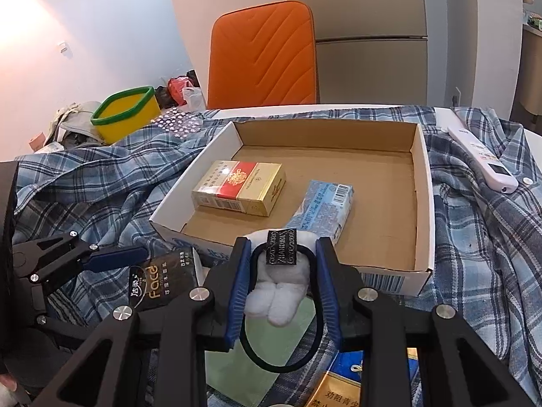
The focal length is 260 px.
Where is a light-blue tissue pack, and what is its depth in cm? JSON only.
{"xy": [324, 207], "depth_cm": 21.8}
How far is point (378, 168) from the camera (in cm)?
27.5
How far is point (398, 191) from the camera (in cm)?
24.4
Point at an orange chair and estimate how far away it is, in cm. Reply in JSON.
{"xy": [262, 56], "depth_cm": 59.8}
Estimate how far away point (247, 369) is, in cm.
14.1
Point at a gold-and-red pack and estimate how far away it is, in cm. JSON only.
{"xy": [241, 188], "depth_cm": 26.0}
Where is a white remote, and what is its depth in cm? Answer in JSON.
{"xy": [483, 154], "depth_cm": 21.9}
